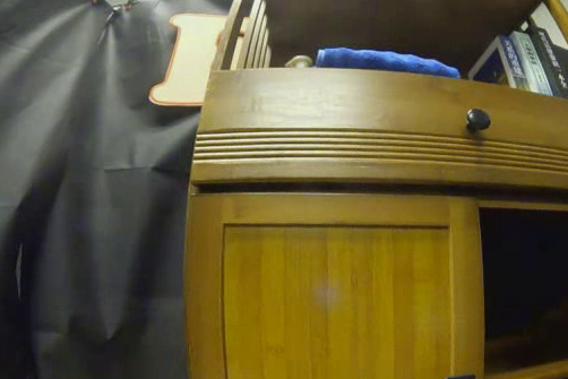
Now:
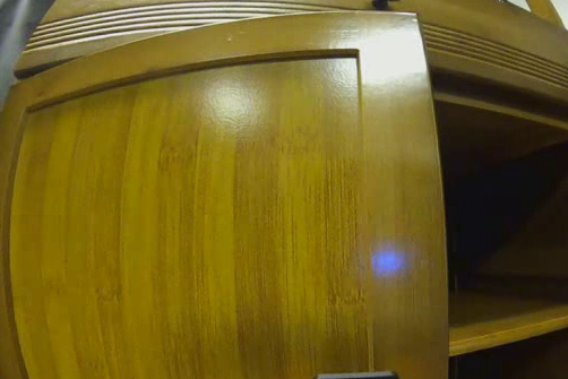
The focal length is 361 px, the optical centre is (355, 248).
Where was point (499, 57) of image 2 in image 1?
[559, 162]
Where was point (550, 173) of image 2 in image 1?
out of view
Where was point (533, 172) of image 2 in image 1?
out of view
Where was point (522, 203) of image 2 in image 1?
out of view
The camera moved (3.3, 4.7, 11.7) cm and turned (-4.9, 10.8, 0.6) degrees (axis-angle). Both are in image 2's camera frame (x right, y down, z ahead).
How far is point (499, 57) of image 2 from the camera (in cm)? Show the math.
In image 1: (559, 162)
Lens distortion: too large to triangulate
Estimated depth ≈ 25.3 cm
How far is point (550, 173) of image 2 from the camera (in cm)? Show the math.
In image 1: out of view, so can't triangulate
Estimated depth ≈ 39.3 cm
